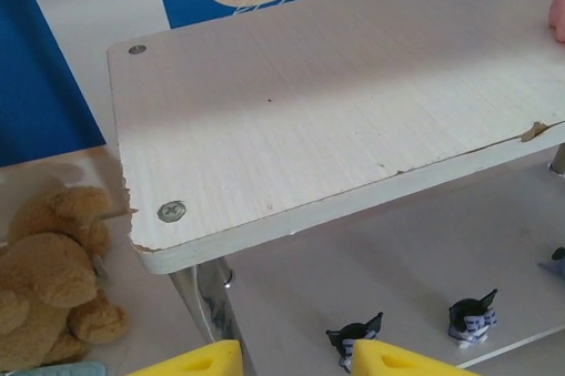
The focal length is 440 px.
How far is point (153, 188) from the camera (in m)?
0.20
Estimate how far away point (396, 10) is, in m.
0.30
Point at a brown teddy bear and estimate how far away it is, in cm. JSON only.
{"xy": [36, 312], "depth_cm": 45.4}
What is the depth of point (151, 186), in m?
0.20
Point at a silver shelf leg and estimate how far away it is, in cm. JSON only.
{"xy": [201, 284], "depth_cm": 21.5}
